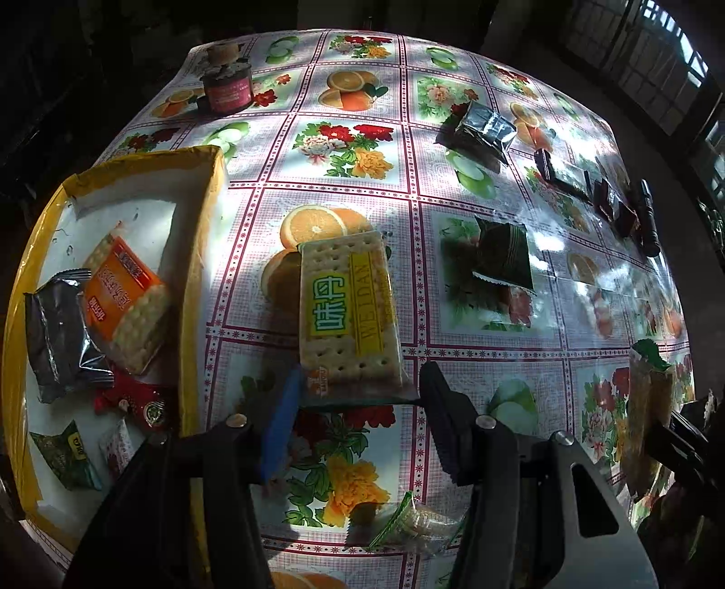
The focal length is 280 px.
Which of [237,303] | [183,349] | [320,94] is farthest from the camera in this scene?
[320,94]

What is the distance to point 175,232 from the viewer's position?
6.87 inches

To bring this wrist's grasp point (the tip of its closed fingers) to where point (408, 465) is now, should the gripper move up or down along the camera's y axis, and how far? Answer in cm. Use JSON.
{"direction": "down", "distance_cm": 5.7}

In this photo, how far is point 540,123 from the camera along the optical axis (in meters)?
0.28

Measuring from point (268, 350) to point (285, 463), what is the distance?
6.5 cm

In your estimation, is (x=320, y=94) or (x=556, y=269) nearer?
(x=556, y=269)

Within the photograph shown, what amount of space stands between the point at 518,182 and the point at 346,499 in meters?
0.31

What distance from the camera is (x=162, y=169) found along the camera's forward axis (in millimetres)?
171

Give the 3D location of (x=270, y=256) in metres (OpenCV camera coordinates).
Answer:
(-0.059, -0.028, 0.177)

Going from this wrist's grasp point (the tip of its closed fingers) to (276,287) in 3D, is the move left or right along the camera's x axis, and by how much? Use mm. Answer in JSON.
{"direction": "left", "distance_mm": 52}

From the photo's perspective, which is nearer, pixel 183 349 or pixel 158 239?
pixel 183 349

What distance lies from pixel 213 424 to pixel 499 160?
33.4 cm

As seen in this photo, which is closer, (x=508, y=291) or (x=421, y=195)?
(x=508, y=291)

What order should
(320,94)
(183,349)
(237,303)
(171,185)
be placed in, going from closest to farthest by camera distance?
(183,349) < (237,303) < (171,185) < (320,94)

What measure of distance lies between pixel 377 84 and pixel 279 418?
367 millimetres

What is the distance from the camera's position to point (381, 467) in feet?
0.43

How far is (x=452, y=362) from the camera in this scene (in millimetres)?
160

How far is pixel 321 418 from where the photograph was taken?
0.458ft

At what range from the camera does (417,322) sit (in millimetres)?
168

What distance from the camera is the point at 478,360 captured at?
162 millimetres

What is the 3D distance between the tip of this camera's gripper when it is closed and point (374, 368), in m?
0.03

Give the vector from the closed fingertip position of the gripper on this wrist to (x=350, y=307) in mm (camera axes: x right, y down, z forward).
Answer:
(-4, -31, -10)

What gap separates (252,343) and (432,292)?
0.382ft

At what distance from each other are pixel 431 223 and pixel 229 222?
0.15 meters

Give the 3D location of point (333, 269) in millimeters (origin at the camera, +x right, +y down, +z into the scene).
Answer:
(-12, -14, 131)

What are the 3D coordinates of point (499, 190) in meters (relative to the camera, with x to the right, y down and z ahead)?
(0.134, -0.103, 0.229)

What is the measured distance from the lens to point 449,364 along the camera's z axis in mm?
159
